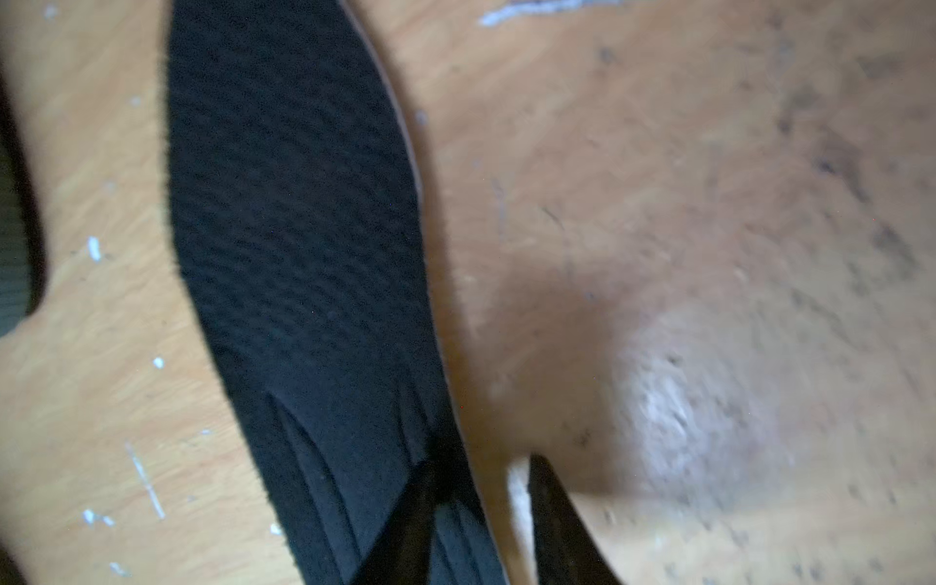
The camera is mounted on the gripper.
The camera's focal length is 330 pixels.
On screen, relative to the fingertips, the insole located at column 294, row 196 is higher.
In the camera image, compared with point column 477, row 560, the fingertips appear higher.
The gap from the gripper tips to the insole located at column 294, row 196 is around 4 in.
